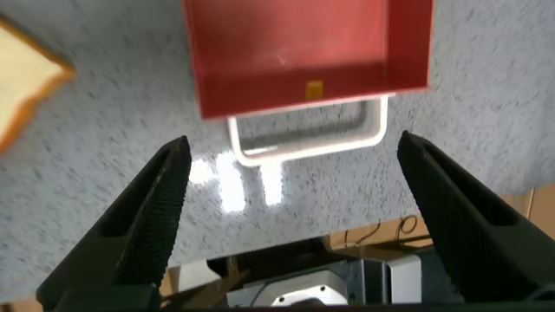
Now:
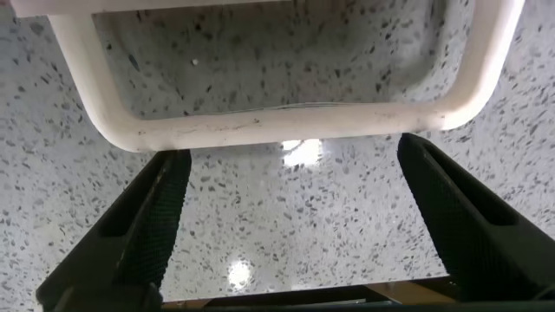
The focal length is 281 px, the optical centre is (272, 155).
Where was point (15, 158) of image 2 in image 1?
hidden
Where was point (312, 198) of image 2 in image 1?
[313, 174]
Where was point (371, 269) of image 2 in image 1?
[348, 218]
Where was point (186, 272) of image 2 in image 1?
[244, 230]
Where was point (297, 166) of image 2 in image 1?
[304, 157]
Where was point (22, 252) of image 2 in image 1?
hidden
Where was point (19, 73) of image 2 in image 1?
[176, 117]
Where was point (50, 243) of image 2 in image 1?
hidden
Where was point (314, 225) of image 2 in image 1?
[315, 192]
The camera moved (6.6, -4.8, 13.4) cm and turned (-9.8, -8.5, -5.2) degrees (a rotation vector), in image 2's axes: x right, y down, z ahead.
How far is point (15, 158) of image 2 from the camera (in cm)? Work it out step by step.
Same point in image 1: hidden, so can't triangulate
Estimated depth ~ 13.8 cm
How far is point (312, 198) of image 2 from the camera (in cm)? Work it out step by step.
Same point in image 1: (313, 174)
Lens distortion: small
Without the rotation = (313, 174) rotated by (9.8, 8.5, 5.2) degrees = (357, 131)
Parallax in y = 131 - 198 = -67 px
Pixels from centre = 131 - 155 = -24 px
Depth = (focal length * move down - pixels from centre * move ahead) / parallax = (281 * (-4.8) - (-24) * 13.4) / (-67) = (-1348.8 - (-321.6)) / (-67) = -1027.2 / (-67) = 15.3 cm
